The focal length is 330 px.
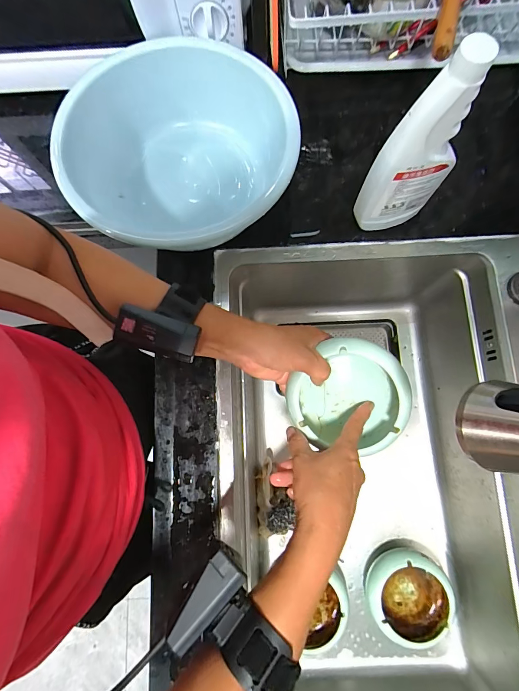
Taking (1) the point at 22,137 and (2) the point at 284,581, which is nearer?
(2) the point at 284,581

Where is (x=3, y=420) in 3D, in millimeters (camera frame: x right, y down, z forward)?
(-136, 40, 175)

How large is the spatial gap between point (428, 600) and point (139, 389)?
23.47 inches

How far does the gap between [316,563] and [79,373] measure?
27.7 centimetres

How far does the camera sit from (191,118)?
48.3cm

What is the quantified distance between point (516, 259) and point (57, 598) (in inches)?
25.07

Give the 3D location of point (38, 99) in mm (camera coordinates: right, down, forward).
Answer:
(-341, -380, 509)

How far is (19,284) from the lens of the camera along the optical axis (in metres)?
0.24

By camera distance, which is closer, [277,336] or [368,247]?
[277,336]

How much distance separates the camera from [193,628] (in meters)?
0.24

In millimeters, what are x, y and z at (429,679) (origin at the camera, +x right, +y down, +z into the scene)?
(264, 521, 514)

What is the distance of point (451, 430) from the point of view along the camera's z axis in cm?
56.0

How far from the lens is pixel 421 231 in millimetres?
467

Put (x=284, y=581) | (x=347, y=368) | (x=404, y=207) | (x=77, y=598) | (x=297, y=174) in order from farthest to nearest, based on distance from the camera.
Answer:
(x=297, y=174), (x=404, y=207), (x=347, y=368), (x=77, y=598), (x=284, y=581)

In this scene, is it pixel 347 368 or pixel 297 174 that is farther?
pixel 297 174

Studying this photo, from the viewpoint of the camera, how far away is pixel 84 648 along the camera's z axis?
1.10 m

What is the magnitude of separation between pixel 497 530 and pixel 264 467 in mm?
347

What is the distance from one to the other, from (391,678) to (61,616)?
1.802 ft

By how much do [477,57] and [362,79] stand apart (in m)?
0.29

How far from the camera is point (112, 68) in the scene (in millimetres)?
423

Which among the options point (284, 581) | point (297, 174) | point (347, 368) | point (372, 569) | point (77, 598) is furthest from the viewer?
point (372, 569)

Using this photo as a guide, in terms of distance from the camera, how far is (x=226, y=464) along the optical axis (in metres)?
0.42

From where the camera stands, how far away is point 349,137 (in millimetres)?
521
